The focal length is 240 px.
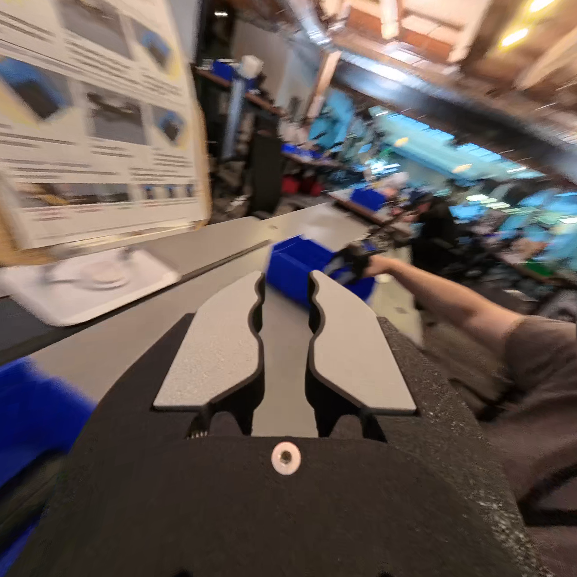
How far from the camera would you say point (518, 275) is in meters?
4.325

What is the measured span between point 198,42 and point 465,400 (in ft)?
9.829

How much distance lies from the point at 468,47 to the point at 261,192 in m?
5.406

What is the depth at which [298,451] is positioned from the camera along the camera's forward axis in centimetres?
5.1

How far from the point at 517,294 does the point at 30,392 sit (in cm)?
500.7

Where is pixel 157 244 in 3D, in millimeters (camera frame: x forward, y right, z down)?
(611, -330, -112)

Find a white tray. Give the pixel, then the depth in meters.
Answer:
(93, 281), 0.428 meters

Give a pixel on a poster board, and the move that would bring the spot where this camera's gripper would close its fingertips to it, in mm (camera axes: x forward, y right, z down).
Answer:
(93, 125), offset (150, -236, -191)

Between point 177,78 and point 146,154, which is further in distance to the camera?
point 177,78

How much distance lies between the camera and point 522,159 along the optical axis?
4.717 metres

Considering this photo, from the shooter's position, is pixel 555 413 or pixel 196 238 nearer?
pixel 555 413

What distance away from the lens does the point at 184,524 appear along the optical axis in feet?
0.133

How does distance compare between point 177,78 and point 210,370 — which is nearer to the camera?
point 210,370

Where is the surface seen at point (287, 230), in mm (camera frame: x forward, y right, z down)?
(1147, -4, -273)

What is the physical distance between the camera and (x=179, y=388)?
6.6cm

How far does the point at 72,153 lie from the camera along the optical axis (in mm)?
281

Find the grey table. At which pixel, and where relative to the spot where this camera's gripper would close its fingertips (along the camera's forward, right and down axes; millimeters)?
(140, 343), offset (237, -232, 95)

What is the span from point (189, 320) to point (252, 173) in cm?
149.8

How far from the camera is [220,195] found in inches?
125.98

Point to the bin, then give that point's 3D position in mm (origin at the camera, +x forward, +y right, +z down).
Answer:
(299,253), at (800, 37, -117)

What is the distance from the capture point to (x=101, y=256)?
49.1 centimetres
